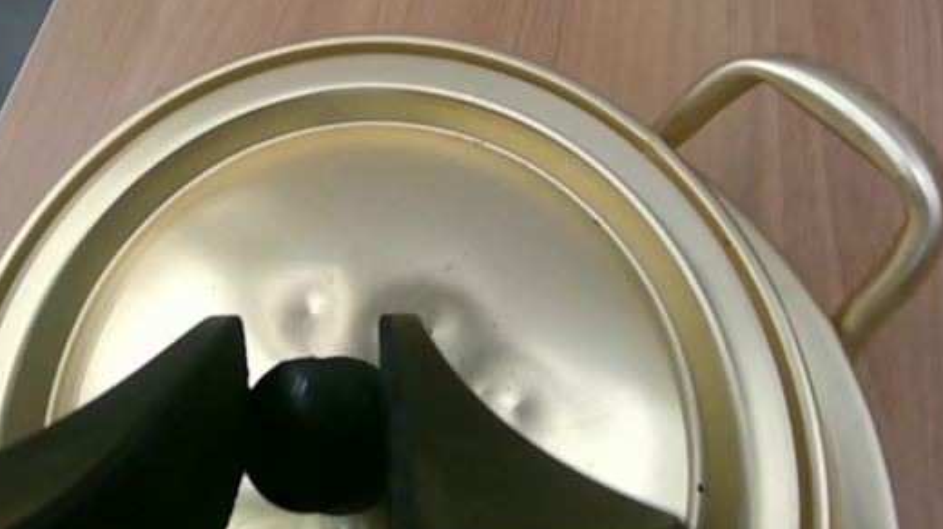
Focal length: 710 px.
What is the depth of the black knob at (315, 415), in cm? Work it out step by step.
True size ≈ 2.5 cm
Opposite edges: (315, 359), (315, 513)
Size in pixels = 513 - 359 = 154 px
Distance = focal length * true size / size in pixels = 710 * 2.5 / 154 = 11.5 cm
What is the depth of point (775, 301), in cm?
12.1
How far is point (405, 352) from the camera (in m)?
0.106
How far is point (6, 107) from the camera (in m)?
0.297
